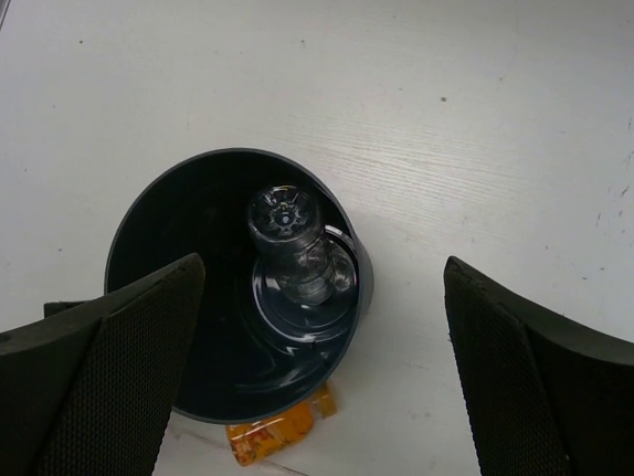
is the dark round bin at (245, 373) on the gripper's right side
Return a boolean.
False
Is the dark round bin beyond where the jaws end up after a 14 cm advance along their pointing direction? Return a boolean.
False
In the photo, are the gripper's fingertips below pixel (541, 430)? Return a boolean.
False
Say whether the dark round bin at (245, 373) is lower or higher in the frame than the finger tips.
Lower
